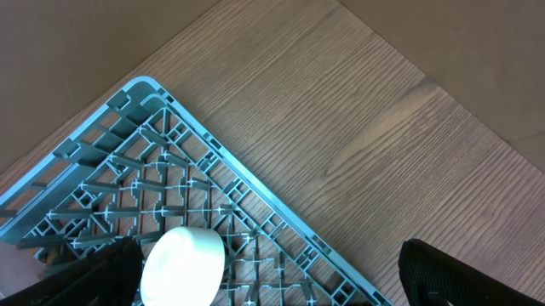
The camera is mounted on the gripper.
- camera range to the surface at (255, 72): 496mm
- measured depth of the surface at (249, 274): 414mm
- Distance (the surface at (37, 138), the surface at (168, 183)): 242mm
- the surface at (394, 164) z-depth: 453mm
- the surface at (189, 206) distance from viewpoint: 440mm
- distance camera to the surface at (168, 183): 451mm
